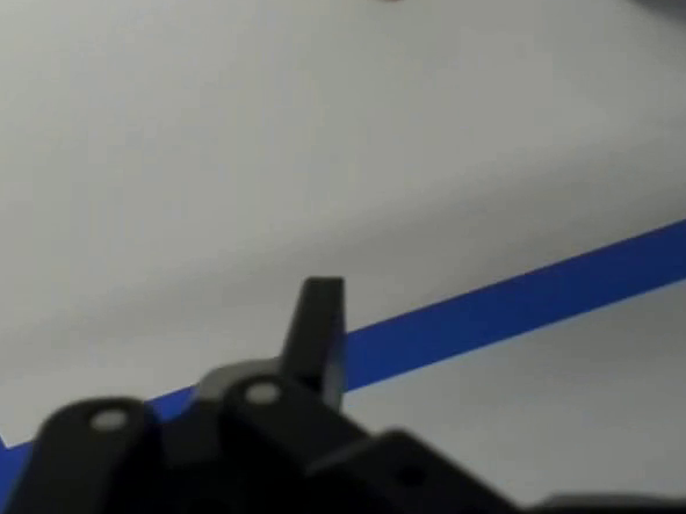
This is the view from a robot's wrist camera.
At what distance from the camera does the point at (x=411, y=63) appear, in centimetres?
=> About 29.0 cm.
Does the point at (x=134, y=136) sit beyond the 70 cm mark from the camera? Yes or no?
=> No.
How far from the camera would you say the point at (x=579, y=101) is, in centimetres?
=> About 29.5 cm.
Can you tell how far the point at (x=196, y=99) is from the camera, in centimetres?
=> About 29.6 cm.
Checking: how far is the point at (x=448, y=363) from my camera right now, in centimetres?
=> About 33.2 cm.
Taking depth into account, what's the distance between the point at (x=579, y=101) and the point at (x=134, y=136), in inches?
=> About 6.2 in.
